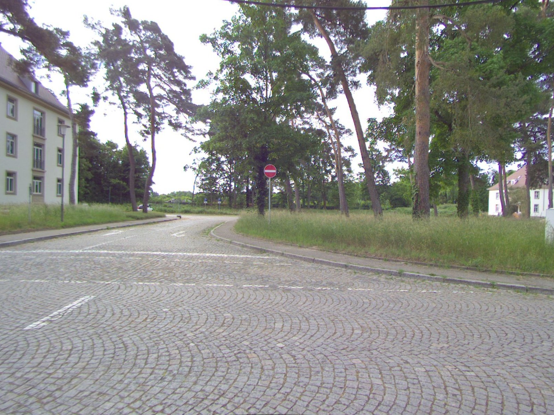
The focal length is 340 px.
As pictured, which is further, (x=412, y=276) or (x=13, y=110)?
(x=13, y=110)

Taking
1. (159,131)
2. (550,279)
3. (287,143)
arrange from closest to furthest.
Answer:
(550,279) → (287,143) → (159,131)

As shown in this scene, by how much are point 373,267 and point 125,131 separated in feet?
131

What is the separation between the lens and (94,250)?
1038 cm

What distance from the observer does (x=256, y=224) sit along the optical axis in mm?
16782

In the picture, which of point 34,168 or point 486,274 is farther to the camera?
point 34,168

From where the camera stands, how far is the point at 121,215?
90.1ft

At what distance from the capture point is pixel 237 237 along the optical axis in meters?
15.5

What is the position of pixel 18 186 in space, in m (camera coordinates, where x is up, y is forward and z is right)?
(2.07, 34.11, -26.13)

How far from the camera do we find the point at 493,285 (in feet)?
24.8

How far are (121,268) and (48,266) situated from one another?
1.57 m

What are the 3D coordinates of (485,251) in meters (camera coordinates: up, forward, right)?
(-1.16, 9.39, 5.70)

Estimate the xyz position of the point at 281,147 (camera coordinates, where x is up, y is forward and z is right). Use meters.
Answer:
(3.47, 20.57, 0.26)

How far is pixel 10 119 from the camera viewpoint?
32719mm

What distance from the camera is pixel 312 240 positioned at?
41.3ft

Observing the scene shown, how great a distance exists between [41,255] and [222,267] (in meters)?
5.07

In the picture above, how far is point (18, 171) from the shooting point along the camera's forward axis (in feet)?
112

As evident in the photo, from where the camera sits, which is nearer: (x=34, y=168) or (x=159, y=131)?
(x=34, y=168)

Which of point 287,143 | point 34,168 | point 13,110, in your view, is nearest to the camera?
point 287,143

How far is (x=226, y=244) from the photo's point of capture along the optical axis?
13.5m

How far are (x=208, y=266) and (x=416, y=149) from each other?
10.2m

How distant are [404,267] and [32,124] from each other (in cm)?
4143

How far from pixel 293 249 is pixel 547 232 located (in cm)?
714
